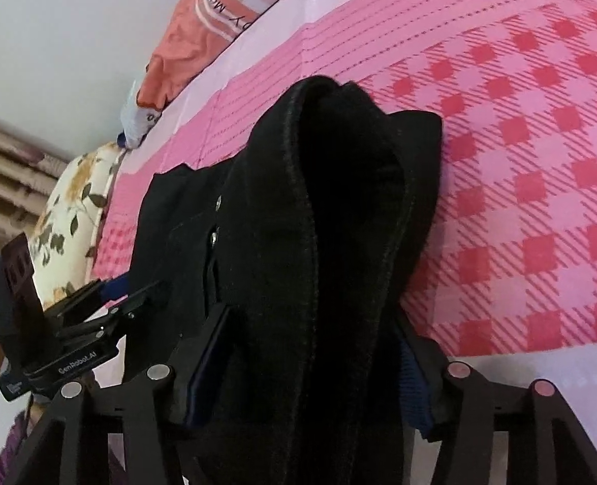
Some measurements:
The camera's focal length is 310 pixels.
[request] Which one's further back, the floral cushion at column 73, row 215 or pixel column 437, row 295?
[reply] the floral cushion at column 73, row 215
[request] Range to pixel column 502, row 147?
[reply] approx. 10.4 cm
[request] whats closer to the camera pixel column 371, row 66 or pixel column 460, row 330
[reply] pixel column 460, row 330
